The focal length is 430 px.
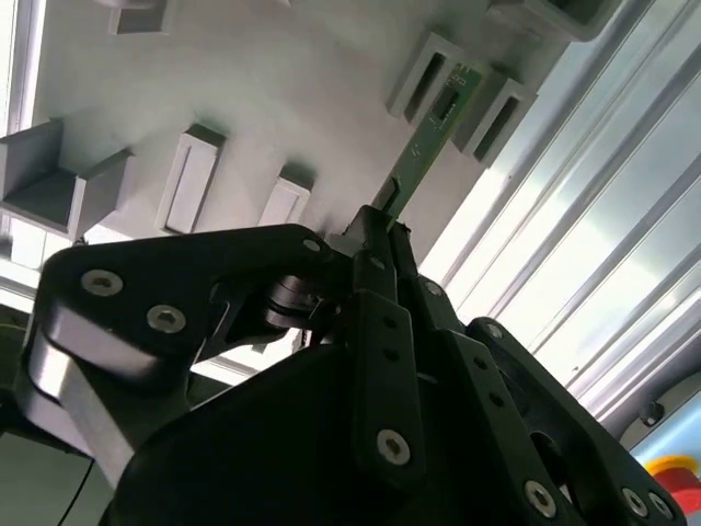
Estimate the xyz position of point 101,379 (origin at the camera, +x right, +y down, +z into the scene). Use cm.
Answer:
(-3.9, 1.9, 6.8)

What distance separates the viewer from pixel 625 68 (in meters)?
0.197

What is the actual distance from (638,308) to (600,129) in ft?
0.393

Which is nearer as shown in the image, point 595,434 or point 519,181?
point 595,434

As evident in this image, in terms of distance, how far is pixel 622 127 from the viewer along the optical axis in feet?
0.690

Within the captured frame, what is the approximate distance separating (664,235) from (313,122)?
0.661 ft

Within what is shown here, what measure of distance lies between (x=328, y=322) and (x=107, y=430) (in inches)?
2.33

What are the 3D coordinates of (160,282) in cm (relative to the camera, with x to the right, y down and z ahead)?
(-3.4, 0.4, 7.9)

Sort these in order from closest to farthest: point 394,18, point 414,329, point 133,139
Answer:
point 414,329 < point 394,18 < point 133,139

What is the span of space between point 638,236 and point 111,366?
0.866 feet

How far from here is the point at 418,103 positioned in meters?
0.182

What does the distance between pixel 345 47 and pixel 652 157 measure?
0.163 meters

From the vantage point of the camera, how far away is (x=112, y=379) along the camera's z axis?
6.8cm

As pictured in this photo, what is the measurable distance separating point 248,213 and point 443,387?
0.162m

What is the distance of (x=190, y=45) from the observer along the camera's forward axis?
0.188 m

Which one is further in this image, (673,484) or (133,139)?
(673,484)

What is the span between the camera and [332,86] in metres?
0.196

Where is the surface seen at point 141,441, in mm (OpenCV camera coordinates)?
(-30, 26, 63)

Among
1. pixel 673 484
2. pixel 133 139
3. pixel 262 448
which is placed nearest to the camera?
pixel 262 448

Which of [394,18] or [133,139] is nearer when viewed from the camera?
[394,18]

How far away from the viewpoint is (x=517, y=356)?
11.1 centimetres

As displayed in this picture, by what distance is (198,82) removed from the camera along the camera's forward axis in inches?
7.71

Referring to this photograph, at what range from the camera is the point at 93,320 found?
6.5 cm
